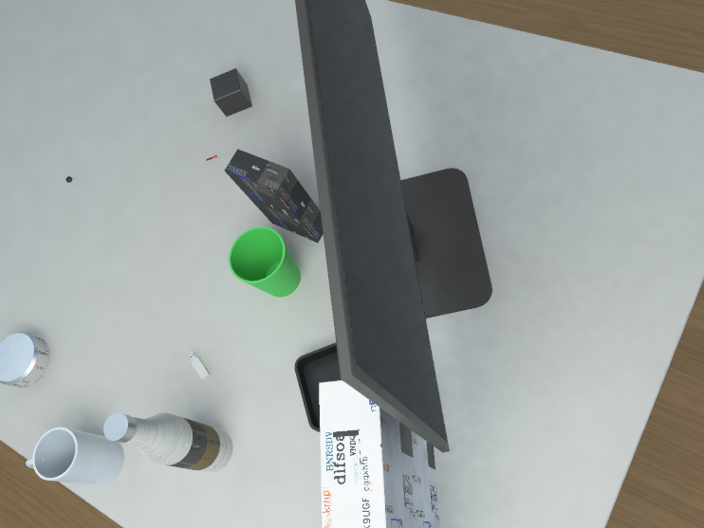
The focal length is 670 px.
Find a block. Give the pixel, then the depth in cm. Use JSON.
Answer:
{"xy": [231, 92], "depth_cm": 110.1}

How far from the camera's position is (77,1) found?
137.1 cm

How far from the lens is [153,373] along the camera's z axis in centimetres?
100.5

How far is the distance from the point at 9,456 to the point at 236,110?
1.454 m

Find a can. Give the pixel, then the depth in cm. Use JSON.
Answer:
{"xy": [20, 359], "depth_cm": 103.7}

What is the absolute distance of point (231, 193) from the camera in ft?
3.567

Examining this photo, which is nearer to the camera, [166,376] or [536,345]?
[536,345]

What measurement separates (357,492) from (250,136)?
709 mm

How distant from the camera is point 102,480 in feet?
3.082

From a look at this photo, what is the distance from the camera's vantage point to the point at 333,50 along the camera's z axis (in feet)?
1.820

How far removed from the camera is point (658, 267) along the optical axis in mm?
857

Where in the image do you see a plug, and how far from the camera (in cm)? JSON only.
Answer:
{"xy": [199, 367], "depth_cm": 97.6}

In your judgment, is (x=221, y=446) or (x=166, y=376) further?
(x=166, y=376)

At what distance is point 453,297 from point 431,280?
0.040m

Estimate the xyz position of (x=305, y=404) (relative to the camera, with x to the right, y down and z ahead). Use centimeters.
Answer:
(-6.3, 18.7, 89.0)

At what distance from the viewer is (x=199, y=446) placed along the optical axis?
2.755 feet

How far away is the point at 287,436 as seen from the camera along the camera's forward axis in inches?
35.89

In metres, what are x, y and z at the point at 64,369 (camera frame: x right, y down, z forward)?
(-0.451, 0.165, 1.051)

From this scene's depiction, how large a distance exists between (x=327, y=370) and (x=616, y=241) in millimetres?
429

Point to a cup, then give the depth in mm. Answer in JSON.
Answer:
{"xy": [263, 260], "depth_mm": 991}
